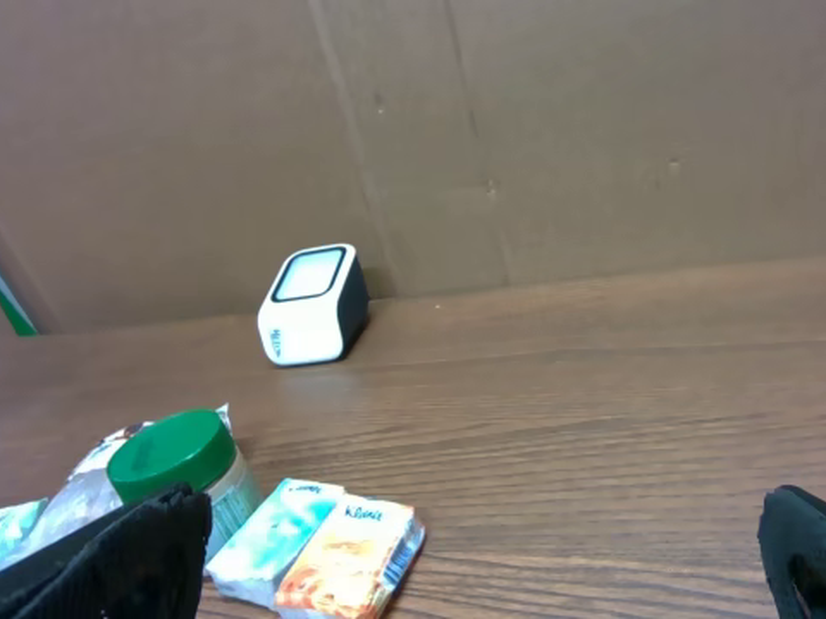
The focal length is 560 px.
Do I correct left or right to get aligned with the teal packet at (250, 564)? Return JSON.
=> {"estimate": "left"}
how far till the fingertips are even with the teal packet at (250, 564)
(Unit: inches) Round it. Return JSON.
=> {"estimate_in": 6}
